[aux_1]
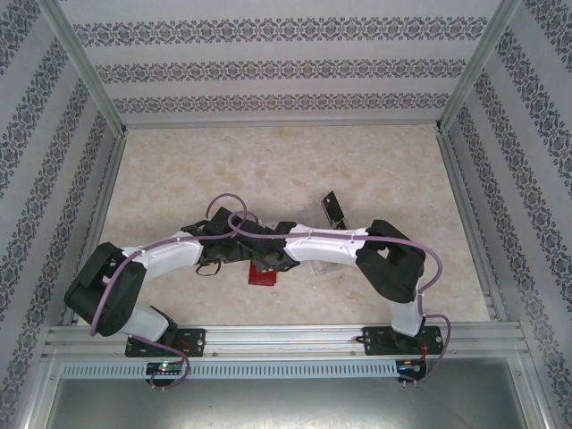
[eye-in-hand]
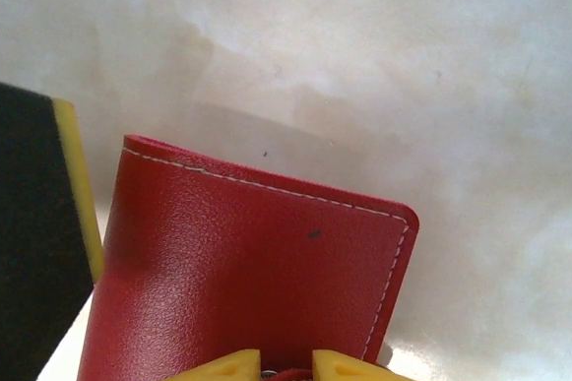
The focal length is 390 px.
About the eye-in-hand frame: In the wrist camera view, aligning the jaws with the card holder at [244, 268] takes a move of 1.0 cm to the left and 2.3 cm up.
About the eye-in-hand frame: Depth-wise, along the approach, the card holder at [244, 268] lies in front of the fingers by 0.9 cm.
